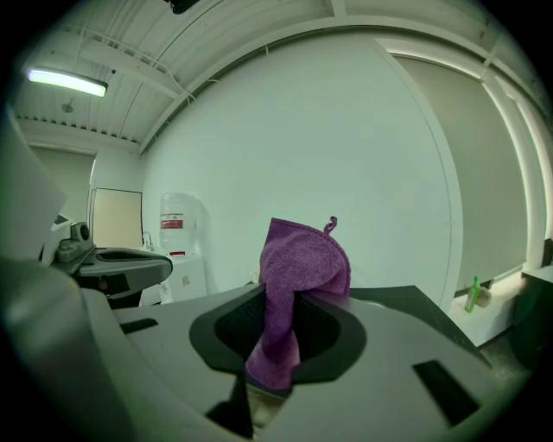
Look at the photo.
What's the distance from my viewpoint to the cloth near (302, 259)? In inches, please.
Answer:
4 inches
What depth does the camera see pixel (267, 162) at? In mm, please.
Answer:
706 millimetres
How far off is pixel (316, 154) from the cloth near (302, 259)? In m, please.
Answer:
0.64 metres
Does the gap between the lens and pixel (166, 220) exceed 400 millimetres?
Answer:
yes
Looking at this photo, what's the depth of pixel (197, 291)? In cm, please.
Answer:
83 centimetres
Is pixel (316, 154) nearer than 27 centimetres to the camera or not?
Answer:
no
